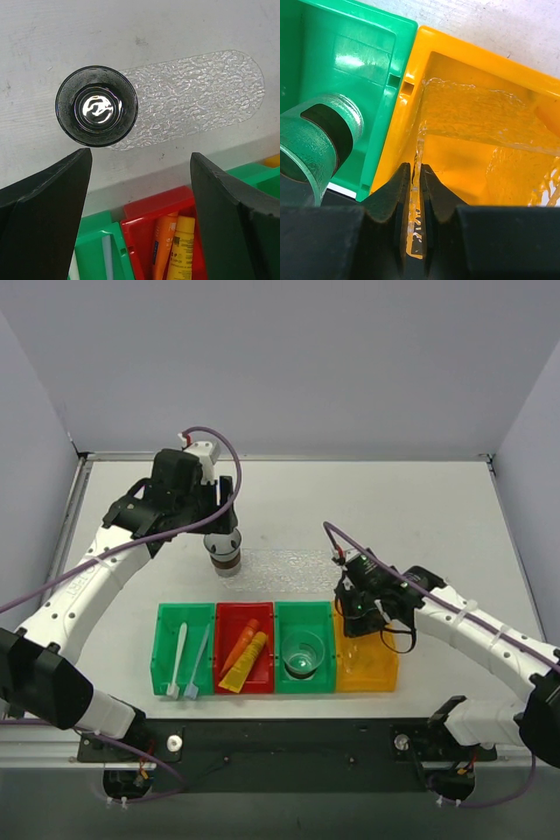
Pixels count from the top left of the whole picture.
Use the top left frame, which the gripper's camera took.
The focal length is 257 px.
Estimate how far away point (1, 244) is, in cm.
6.2
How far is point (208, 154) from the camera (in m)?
0.41
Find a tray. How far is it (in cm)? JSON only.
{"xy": [202, 94], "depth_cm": 40.0}
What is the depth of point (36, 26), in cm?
34.8
